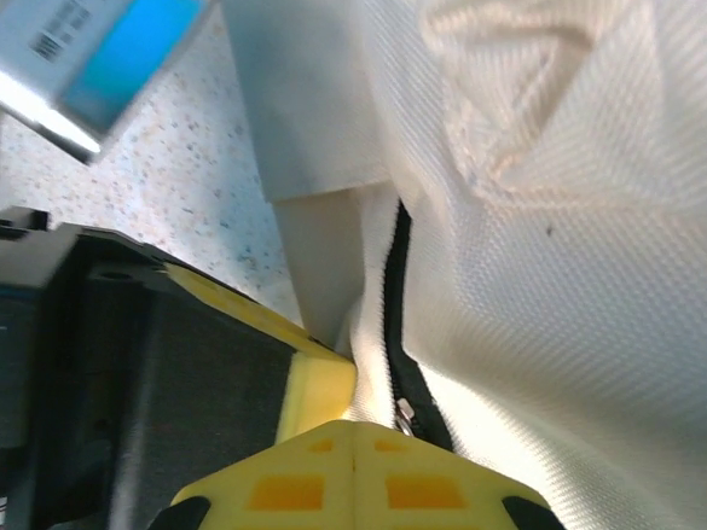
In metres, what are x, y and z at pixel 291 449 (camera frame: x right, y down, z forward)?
(-0.010, 0.030, 0.077)

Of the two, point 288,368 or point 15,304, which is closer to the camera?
point 15,304

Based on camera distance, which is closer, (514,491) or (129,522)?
(514,491)

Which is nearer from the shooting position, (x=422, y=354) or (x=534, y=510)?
(x=534, y=510)

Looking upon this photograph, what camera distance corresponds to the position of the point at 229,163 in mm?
185

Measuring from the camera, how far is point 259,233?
0.180 meters

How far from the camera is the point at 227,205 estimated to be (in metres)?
0.189

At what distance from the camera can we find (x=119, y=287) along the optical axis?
0.096 meters

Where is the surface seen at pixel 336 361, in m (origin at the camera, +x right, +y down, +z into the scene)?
(-0.005, 0.026, 0.126)

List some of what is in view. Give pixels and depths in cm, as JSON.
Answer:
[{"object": "blue label", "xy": [104, 47], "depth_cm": 8.0}]

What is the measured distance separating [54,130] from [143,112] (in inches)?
5.82

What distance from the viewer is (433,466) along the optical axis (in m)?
0.071

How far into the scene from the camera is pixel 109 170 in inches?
9.37

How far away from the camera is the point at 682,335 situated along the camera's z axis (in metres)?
0.086

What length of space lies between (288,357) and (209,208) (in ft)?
0.353

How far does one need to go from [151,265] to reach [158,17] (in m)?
0.058

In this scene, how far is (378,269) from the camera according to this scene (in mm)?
139

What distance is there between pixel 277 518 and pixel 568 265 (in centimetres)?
7.5
